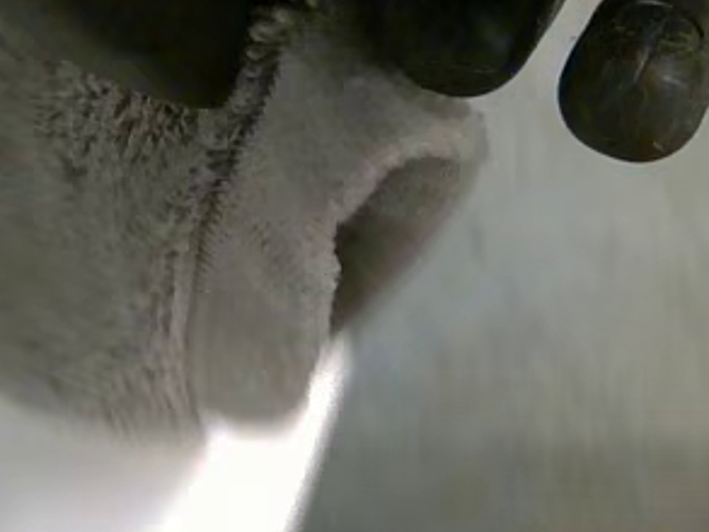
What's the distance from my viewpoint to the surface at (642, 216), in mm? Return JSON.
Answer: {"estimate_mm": 676}
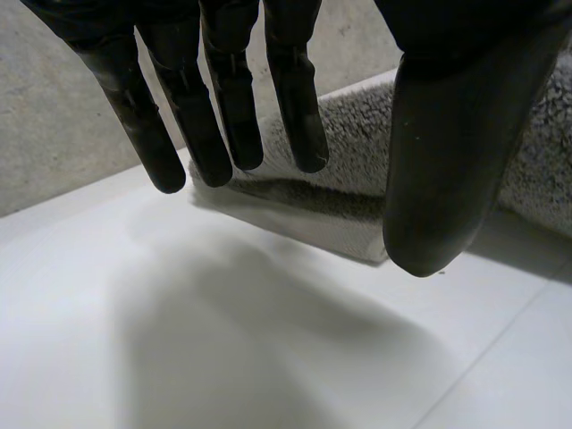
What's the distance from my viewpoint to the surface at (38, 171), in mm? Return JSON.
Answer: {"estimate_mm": 479}
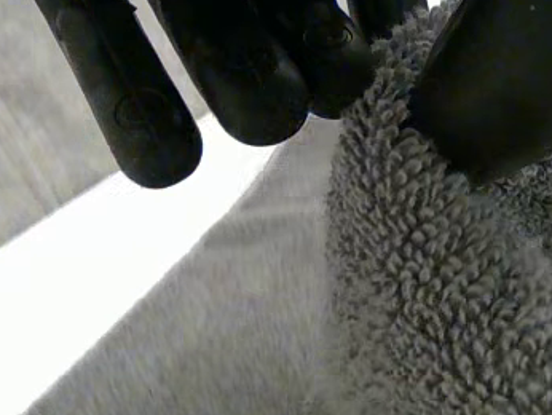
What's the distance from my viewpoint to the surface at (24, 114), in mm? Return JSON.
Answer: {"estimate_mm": 600}
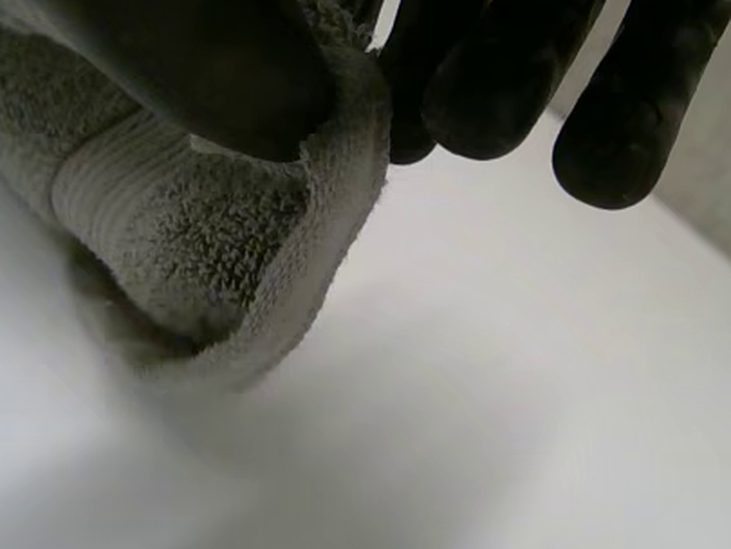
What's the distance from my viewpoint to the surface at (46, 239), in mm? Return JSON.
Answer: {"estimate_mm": 226}
